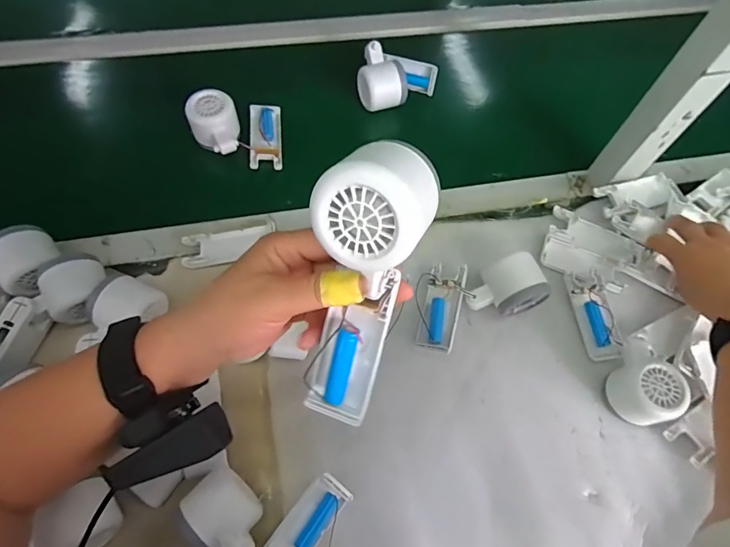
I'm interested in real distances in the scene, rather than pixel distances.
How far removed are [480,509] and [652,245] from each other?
0.346 metres

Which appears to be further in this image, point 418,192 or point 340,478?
point 340,478

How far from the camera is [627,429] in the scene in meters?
0.448

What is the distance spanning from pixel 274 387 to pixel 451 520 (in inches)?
8.08

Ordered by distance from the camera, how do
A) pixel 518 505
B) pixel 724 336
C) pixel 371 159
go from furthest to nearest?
pixel 518 505 > pixel 724 336 > pixel 371 159

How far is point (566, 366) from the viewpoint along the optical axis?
481 millimetres

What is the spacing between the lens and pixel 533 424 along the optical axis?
455mm

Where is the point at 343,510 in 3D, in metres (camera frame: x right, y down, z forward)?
(-0.020, 0.214, 0.403)

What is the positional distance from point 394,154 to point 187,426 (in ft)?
0.651

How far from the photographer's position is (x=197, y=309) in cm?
26.6

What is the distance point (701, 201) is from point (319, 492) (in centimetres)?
54.6

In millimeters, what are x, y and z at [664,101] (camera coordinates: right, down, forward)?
(301, -174, 448)

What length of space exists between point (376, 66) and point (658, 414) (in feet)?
1.651

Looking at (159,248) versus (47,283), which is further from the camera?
(159,248)

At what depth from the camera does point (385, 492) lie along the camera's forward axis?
411 mm

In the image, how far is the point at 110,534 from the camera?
37.2 cm

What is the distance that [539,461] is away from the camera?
1.442ft

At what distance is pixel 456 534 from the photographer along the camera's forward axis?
40.3 centimetres

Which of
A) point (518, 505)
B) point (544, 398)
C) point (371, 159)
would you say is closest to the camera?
point (371, 159)

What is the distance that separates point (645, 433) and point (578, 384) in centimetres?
7.4

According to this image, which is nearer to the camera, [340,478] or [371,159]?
[371,159]

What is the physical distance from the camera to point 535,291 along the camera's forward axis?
469mm

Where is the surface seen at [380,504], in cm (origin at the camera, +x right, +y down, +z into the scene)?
(1.5, 21.1, 40.7)
